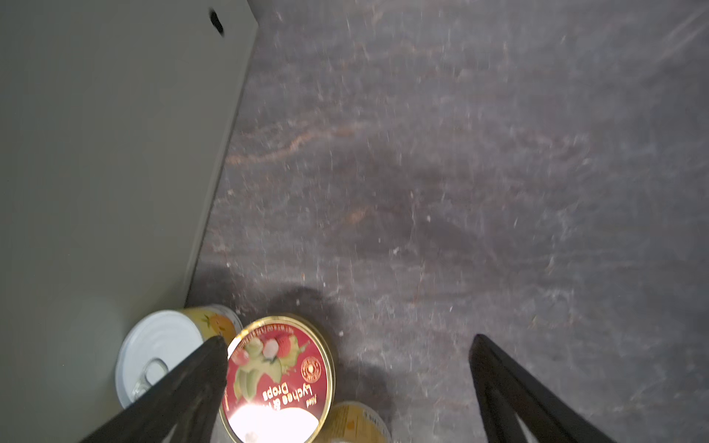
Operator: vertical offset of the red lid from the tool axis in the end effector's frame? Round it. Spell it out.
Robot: down by thirteen centimetres
